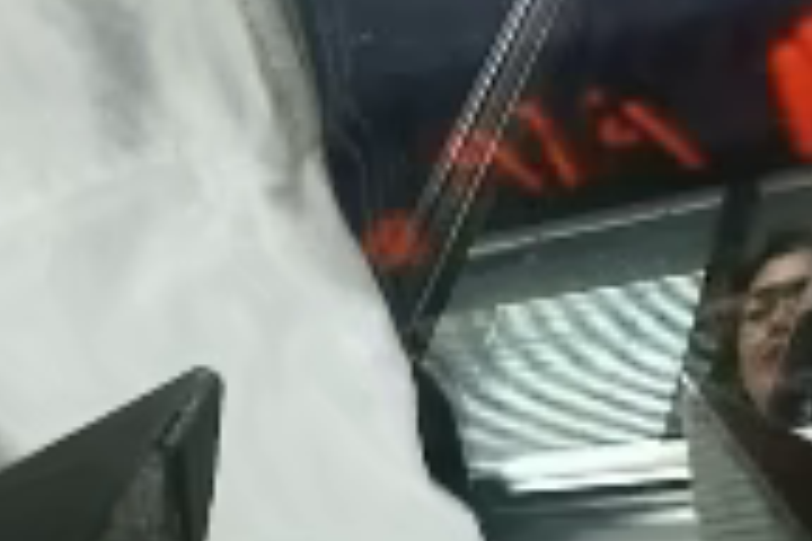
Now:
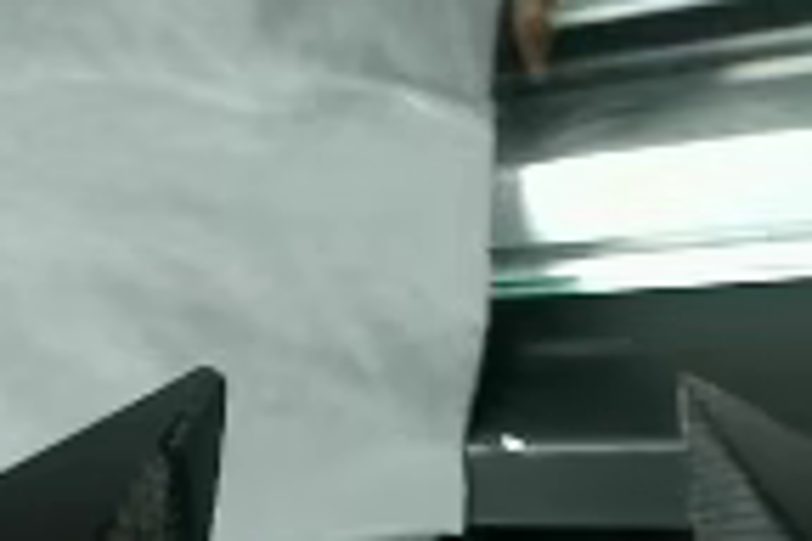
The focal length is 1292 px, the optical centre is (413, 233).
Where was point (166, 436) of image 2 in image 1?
on the gripper
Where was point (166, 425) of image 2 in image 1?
on the gripper
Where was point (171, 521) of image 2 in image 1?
on the gripper
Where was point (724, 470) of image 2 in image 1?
on the gripper
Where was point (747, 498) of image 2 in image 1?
on the gripper
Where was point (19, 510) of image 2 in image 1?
on the gripper
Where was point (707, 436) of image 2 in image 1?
on the gripper
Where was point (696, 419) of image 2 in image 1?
on the gripper
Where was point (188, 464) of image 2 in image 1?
on the gripper
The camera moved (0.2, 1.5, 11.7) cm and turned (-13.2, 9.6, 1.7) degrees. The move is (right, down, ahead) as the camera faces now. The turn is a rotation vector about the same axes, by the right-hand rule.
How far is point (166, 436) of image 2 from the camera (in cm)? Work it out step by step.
Same point in image 1: it moves with the camera, so can't triangulate
Depth ≈ 14.0 cm
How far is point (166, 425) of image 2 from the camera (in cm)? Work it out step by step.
Same point in image 1: it moves with the camera, so can't triangulate
Depth ≈ 14.3 cm
